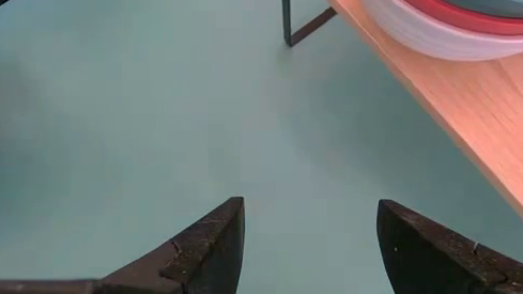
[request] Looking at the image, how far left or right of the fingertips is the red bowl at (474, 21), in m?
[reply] right: 0.079 m
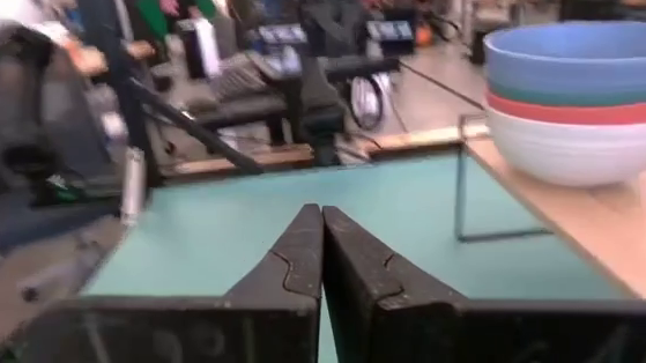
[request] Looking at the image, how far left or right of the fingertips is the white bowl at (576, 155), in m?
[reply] right: 0.223 m
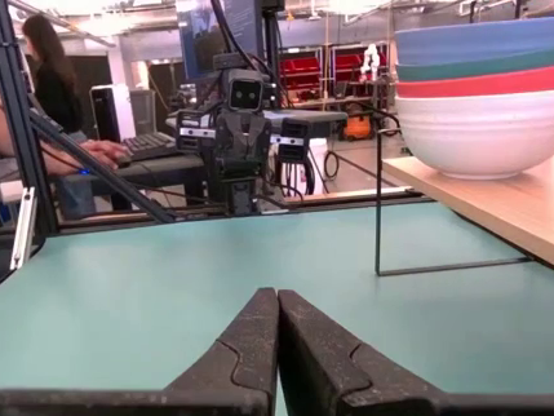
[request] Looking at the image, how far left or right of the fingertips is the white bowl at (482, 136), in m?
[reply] right: 0.185 m
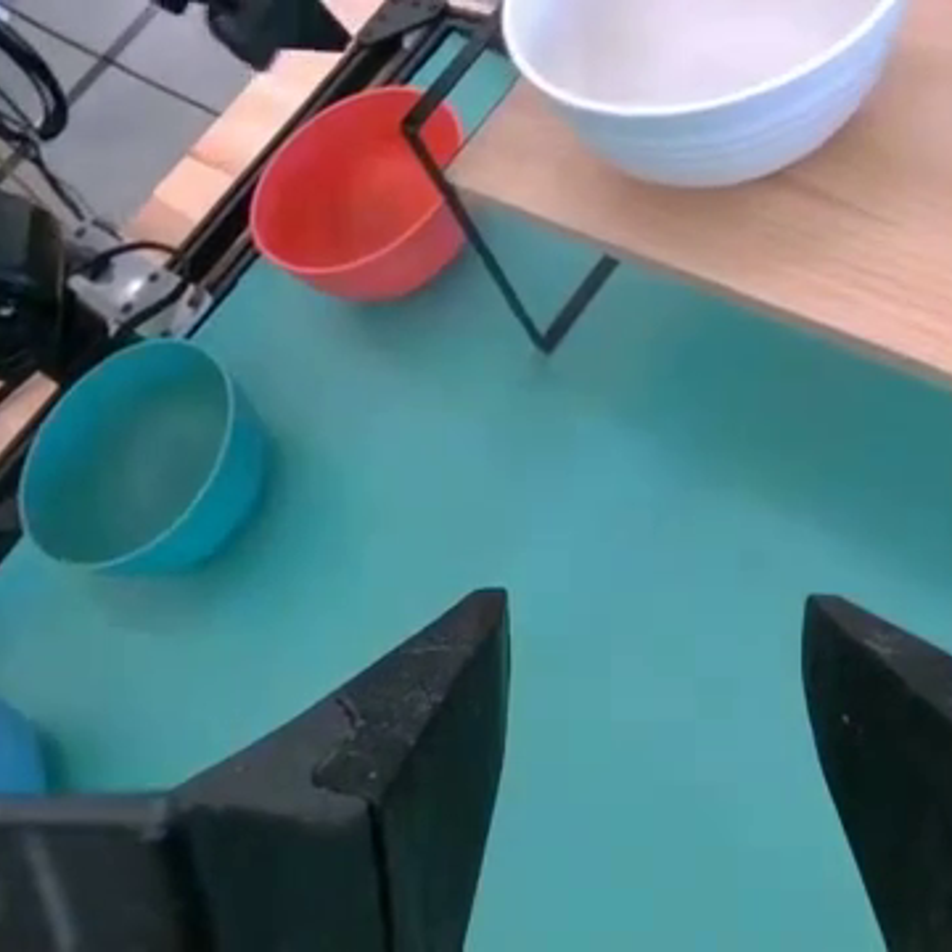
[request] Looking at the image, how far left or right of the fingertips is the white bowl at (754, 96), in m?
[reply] right: 0.047 m
